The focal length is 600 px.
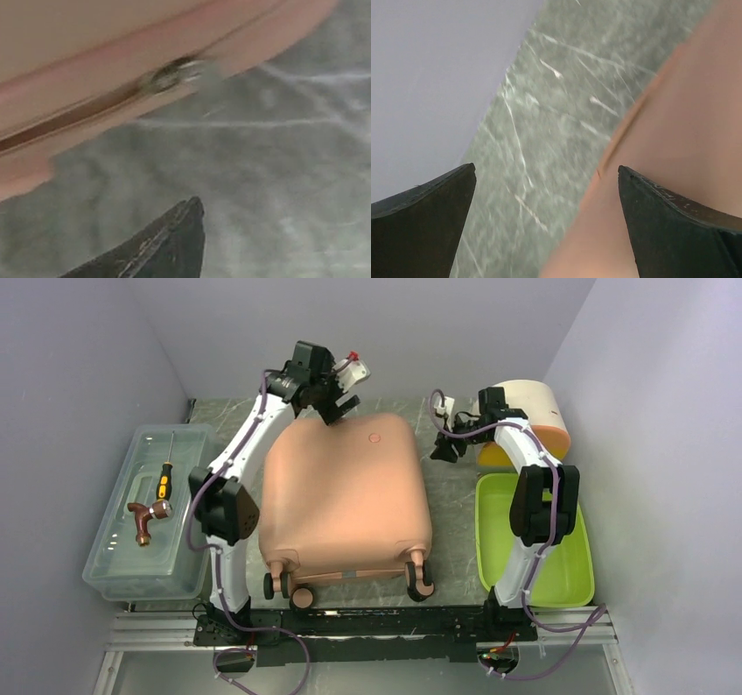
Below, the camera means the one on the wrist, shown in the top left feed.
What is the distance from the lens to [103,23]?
0.468 ft

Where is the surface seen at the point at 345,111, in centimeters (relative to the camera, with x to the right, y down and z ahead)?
(7.4, -1.3, 26.5)

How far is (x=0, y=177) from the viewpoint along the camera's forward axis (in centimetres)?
19.8

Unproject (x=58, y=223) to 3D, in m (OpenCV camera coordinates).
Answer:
(-0.055, 0.039, 0.285)

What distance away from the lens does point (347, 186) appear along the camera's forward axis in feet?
0.858

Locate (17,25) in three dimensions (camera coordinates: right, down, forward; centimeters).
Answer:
(-3.5, -2.4, 13.7)

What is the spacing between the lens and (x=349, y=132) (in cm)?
26.4

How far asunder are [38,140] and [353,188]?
0.469 ft

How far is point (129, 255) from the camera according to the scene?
0.111 m

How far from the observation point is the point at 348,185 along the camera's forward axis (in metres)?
0.262

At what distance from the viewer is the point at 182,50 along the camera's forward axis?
156 millimetres

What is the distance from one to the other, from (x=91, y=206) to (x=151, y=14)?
6.07 inches

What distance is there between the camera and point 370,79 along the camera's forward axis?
26.4 cm

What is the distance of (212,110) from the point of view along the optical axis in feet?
0.907
